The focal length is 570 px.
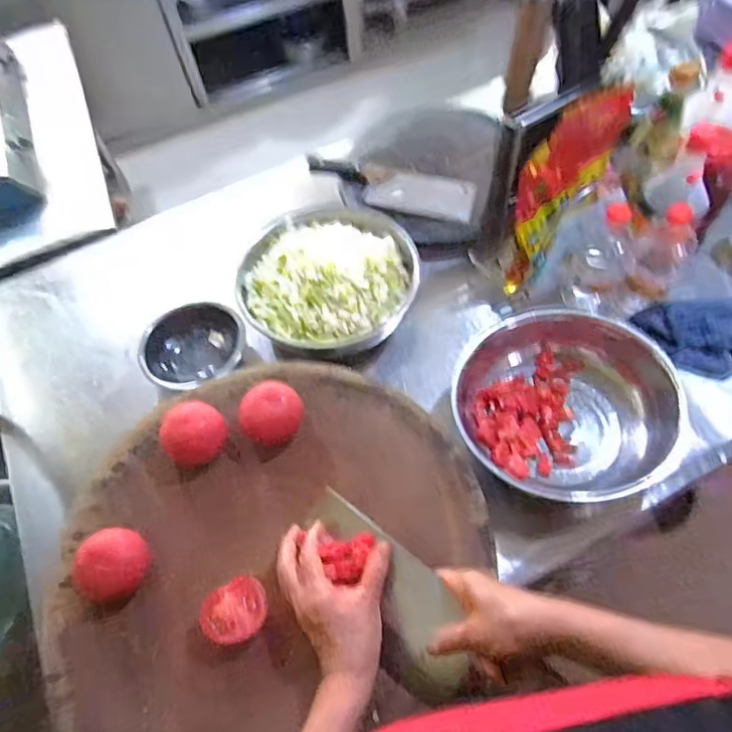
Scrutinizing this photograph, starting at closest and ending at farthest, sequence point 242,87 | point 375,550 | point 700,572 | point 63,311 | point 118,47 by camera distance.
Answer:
point 375,550 < point 63,311 < point 700,572 < point 118,47 < point 242,87

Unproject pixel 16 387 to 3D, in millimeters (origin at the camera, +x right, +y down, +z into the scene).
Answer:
(-511, 32, 826)

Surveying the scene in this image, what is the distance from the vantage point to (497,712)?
12.40 inches

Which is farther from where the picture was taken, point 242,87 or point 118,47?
point 242,87

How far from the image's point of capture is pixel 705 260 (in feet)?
2.819

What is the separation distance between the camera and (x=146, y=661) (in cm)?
56.3

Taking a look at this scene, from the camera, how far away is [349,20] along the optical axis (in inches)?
94.24

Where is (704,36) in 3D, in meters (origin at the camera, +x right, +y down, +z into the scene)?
(0.656, -0.638, 1.095)

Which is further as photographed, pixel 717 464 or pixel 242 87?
pixel 242 87

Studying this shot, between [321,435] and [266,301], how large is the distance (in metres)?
0.228

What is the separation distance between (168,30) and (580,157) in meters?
2.013

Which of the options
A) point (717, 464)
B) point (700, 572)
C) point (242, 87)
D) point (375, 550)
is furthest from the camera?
point (242, 87)

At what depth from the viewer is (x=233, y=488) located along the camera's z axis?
0.662 metres

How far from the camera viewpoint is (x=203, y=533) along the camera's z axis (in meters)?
0.633

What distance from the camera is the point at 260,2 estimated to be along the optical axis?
7.433 ft

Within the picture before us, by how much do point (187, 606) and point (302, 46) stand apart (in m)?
2.429

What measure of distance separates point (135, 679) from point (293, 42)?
2485mm

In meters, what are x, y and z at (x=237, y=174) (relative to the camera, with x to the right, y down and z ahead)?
(-0.557, -0.833, 2.457)

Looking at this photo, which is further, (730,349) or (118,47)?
(118,47)

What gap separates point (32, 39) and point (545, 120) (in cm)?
173.5

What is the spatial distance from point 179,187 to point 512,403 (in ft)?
6.736

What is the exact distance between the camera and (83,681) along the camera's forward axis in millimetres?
547

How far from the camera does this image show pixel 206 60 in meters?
2.266
